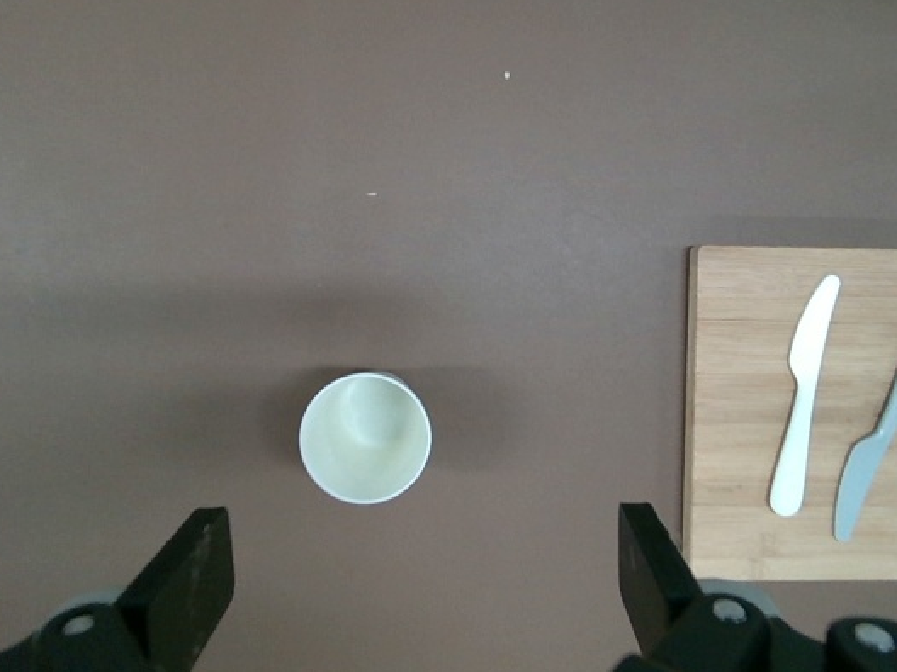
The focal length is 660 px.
**distance gripper fingertips→the grey knife at [889, 425]?**
0.43 meters

